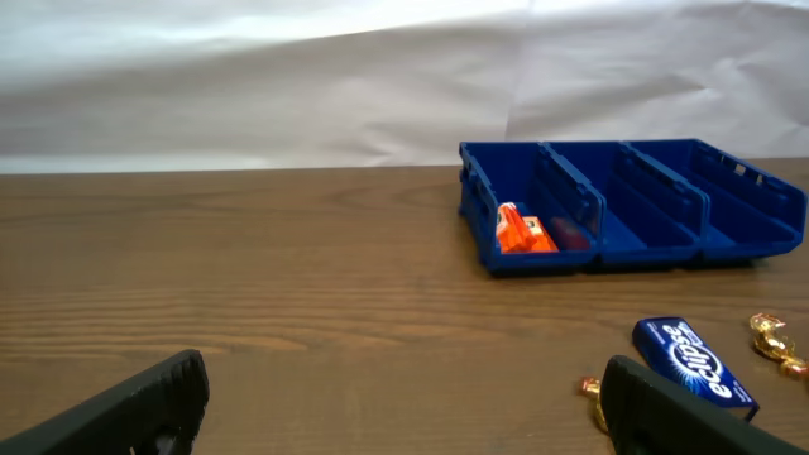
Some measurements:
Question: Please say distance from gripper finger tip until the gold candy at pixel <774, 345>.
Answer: 360 mm

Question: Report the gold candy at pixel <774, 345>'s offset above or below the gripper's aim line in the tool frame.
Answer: down by 143 mm

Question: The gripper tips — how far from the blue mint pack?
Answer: 277 mm

